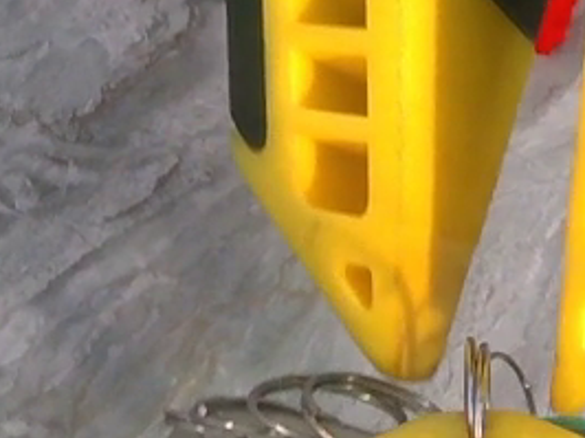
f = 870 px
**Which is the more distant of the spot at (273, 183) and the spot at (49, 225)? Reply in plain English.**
In this photo, of the spot at (273, 183) and the spot at (49, 225), the more distant one is the spot at (49, 225).

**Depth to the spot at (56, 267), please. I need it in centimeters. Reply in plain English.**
The spot at (56, 267) lies at roughly 34.1 centimeters from the camera.

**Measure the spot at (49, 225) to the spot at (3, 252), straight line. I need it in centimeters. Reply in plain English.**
The distance separating the spot at (49, 225) and the spot at (3, 252) is roughly 1.8 centimeters.

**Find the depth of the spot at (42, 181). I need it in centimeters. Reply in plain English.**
The camera depth at the spot at (42, 181) is 37.6 centimeters.

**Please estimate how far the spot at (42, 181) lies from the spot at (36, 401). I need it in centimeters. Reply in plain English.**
A straight line from the spot at (42, 181) to the spot at (36, 401) would be 10.7 centimeters long.

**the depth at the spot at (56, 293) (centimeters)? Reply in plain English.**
From where the picture was taken, the spot at (56, 293) is about 33.2 centimeters away.

